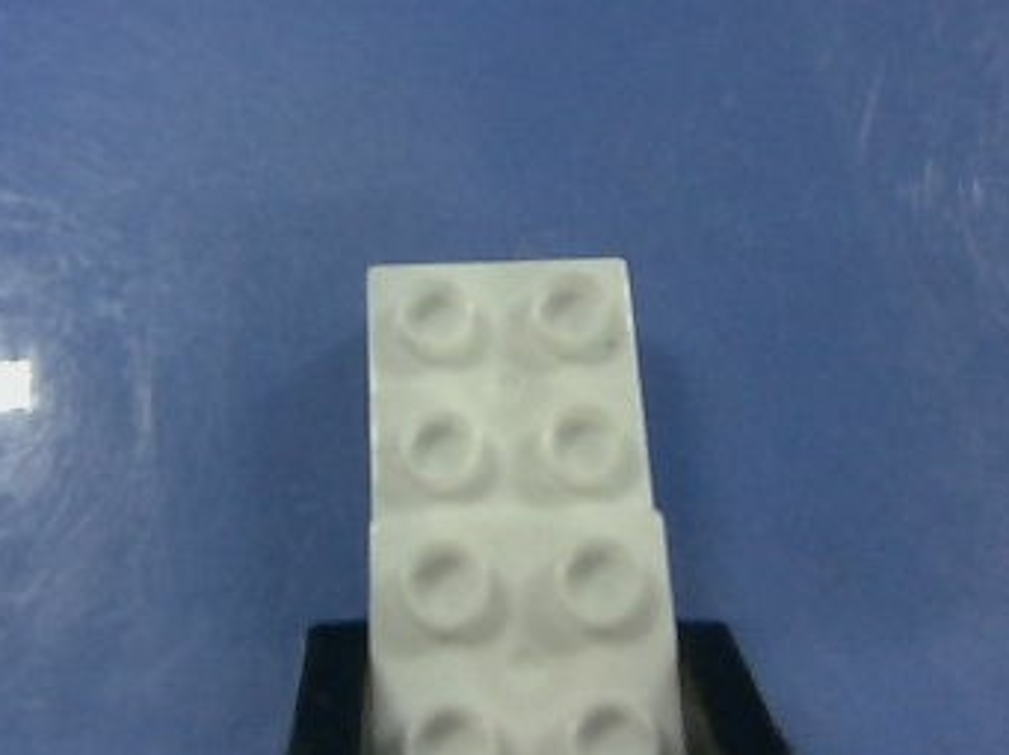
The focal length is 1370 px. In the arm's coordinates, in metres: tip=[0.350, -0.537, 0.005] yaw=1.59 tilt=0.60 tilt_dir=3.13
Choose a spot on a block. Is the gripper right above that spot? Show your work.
Block: at (525, 694)
Spot straight below the gripper: (521, 718)
Offset right in the image ≈ -0.002 m
Offset up in the image ≈ 0.000 m
Image right, in the arm's axes = (cos(yaw), sin(yaw)) = (cos(1.59), sin(1.59)) = (-0.019, 1.000)
Image up, in the arm's axes = (-sin(yaw), cos(yaw)) = (-1.000, -0.019)
Move = offset right × image right + offset up × image up = -0.002 × (-0.019, 1.000) + 0.000 × (-1.000, -0.019) = (0.000, -0.002) m
Goal = tip + move = (0.350, -0.537) + (0.000, -0.002) = (0.350, -0.539) m
Distance to move = √(0.000² + (-0.002)²) = 0.002 m
Lined up (within 0.02 m)? 0.002 < 0.02, so yes
